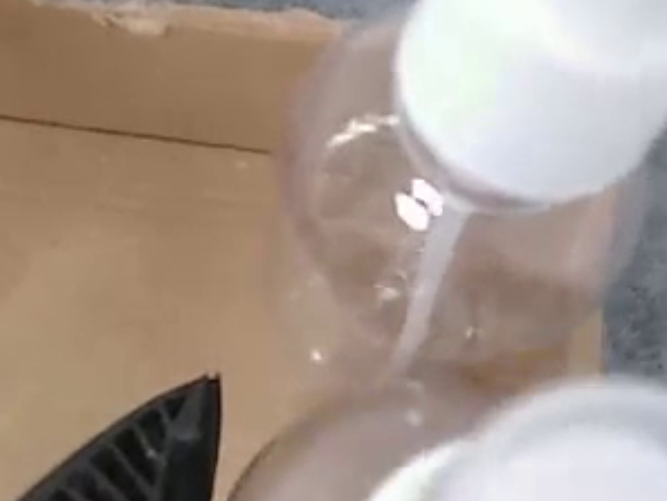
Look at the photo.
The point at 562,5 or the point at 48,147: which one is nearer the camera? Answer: the point at 562,5
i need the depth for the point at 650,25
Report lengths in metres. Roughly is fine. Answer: 0.08 m
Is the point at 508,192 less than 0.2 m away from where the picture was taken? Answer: yep
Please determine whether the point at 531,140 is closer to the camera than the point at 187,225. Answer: yep
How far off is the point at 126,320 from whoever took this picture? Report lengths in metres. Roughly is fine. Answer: 0.23 m
